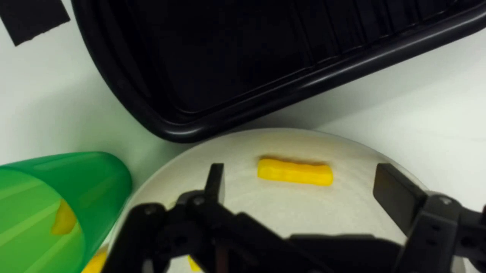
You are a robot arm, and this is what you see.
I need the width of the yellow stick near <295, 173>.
1.4 cm
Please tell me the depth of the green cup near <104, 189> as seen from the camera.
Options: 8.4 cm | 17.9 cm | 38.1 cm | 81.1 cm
17.9 cm
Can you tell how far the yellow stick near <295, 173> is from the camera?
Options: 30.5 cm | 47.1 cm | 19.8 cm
19.8 cm
